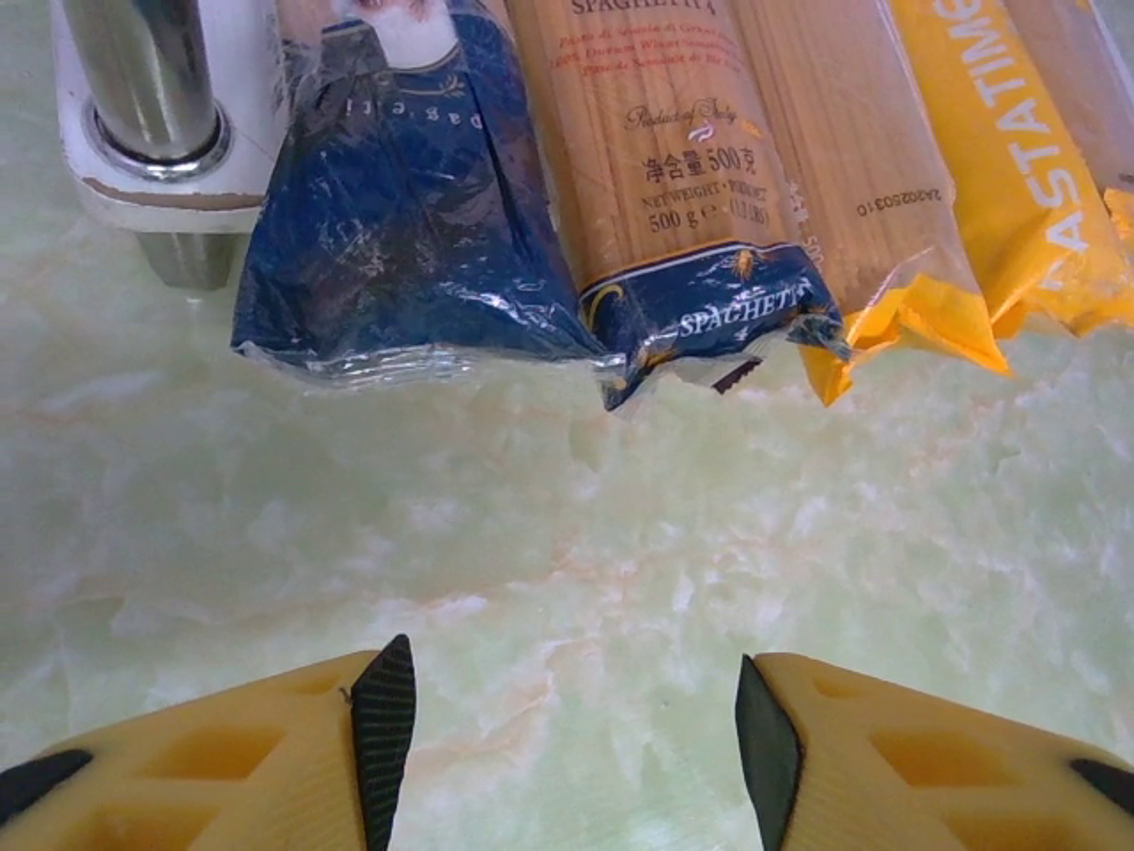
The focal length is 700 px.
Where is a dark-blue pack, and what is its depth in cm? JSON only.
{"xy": [403, 247], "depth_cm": 14.4}
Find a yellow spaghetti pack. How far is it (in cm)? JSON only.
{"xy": [1040, 240], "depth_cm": 22.8}
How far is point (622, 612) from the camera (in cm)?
24.4
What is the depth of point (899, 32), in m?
0.259
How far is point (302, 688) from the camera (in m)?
0.077
